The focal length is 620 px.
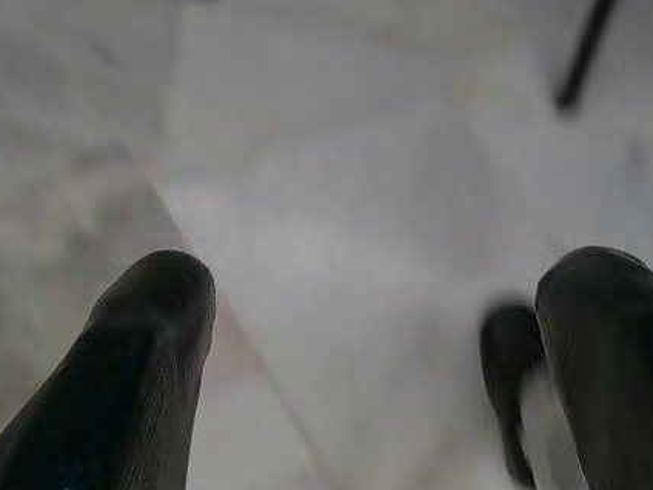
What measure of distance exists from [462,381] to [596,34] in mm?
328

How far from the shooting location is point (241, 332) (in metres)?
0.594

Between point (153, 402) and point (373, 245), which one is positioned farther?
point (373, 245)

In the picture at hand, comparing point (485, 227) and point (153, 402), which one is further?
point (485, 227)

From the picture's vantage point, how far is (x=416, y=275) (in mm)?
590

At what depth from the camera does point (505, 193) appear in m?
0.588

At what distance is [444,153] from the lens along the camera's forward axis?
599mm

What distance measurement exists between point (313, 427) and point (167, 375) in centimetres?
53.0

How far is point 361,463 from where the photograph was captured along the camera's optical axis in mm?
571

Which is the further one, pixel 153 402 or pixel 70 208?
pixel 70 208

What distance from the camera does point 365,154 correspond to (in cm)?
60.4

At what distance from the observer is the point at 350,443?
1.883ft

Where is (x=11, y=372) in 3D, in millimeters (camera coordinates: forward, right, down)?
(595, -303, 123)

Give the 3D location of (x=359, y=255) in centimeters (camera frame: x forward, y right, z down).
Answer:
(59.5, 3.2, 1.0)

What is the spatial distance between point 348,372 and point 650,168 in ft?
1.109

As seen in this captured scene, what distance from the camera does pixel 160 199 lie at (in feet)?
1.985

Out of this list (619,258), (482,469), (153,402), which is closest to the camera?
(153,402)

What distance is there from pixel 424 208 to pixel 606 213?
167 millimetres

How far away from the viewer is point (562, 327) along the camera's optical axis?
9.3 centimetres

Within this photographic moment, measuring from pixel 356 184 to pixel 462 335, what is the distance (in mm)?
175

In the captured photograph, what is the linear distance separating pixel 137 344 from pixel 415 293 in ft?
1.740

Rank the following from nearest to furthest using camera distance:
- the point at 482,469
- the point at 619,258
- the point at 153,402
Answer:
1. the point at 153,402
2. the point at 619,258
3. the point at 482,469

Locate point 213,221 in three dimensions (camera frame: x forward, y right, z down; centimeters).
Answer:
(60.3, -10.8, -2.3)
